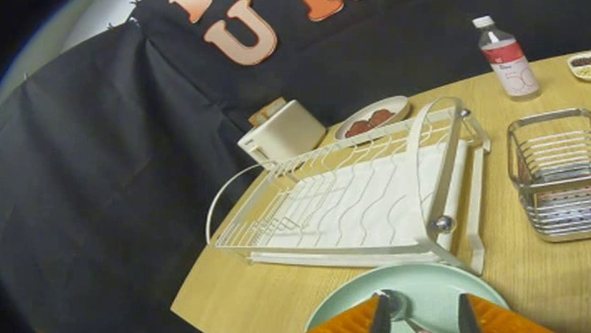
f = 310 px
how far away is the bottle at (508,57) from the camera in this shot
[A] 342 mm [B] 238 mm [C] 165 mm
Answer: A
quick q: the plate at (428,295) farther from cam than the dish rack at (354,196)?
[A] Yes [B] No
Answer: B
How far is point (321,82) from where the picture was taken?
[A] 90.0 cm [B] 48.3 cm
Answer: A
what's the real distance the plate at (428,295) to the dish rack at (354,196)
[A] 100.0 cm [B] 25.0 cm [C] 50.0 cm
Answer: B
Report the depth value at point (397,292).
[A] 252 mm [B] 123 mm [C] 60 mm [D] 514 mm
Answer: A
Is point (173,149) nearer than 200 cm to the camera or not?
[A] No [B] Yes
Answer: B
